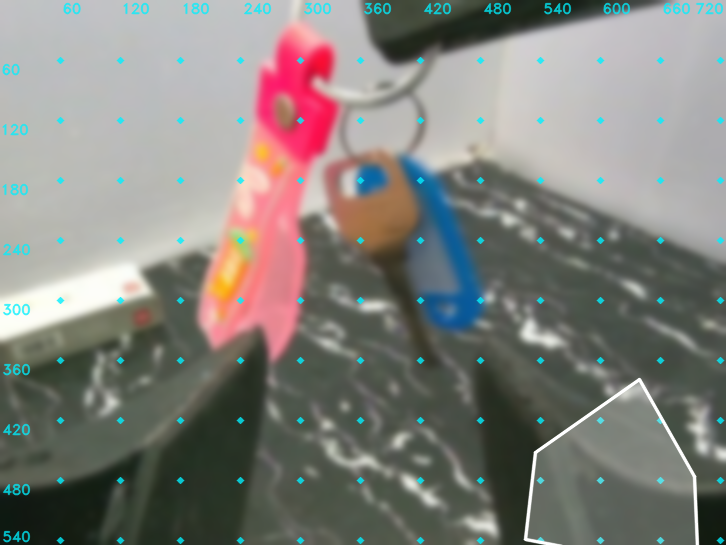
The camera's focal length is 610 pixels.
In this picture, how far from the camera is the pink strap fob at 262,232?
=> ~15 cm.
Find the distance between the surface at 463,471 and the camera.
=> ~38 cm.
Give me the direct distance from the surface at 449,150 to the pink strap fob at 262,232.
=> ~70 cm.
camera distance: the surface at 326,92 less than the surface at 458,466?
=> Yep.
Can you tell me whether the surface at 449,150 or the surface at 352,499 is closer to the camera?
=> The surface at 352,499.
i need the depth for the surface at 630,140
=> ~69 cm.
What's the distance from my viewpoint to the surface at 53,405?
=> ~42 cm.
